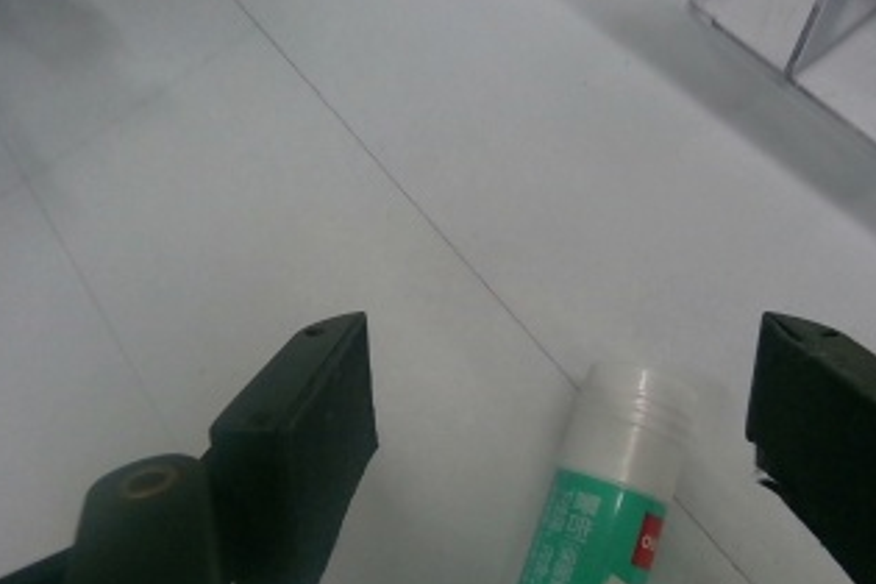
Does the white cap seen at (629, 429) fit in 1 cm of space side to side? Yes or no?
no

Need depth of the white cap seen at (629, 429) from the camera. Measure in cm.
12.5

